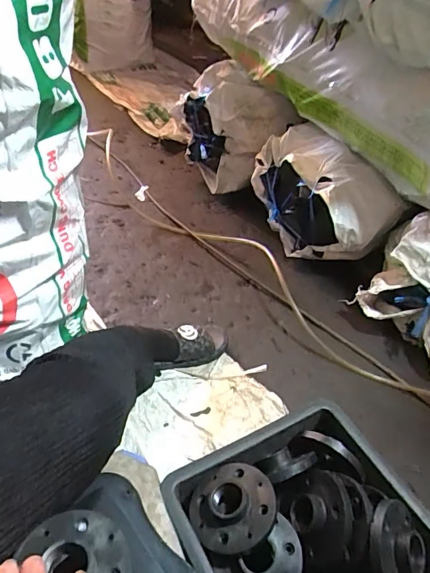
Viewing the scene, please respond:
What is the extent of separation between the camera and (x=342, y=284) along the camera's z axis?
1.169 meters

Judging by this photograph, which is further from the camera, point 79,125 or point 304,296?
point 304,296

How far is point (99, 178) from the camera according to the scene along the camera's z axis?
1451 millimetres

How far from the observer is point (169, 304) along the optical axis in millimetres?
1063

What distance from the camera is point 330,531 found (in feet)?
1.606

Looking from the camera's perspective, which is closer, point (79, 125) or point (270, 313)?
point (79, 125)

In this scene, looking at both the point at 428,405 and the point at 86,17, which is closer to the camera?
the point at 428,405

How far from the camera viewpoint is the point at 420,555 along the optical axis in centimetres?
46.6

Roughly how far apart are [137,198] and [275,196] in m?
0.439

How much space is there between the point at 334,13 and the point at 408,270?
0.505 metres

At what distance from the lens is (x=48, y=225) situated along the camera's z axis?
0.627 meters

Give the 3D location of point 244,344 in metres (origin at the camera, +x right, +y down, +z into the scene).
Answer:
(0.063, 0.127, 0.978)

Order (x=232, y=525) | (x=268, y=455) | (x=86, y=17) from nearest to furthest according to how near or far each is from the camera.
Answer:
(x=232, y=525) → (x=268, y=455) → (x=86, y=17)

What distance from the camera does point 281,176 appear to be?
119.3 cm

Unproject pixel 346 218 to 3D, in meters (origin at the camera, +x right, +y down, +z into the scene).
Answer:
(0.302, -0.156, 1.034)

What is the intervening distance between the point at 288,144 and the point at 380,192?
29.2cm

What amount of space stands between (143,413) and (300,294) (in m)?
0.540

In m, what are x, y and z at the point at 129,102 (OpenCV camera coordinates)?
(-0.374, -0.802, 1.959)

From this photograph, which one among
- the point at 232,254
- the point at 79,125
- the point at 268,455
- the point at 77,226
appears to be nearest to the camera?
the point at 268,455

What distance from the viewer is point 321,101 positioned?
103.6cm

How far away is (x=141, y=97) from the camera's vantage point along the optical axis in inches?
78.56

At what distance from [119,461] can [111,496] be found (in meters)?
0.040

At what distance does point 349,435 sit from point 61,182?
511 mm
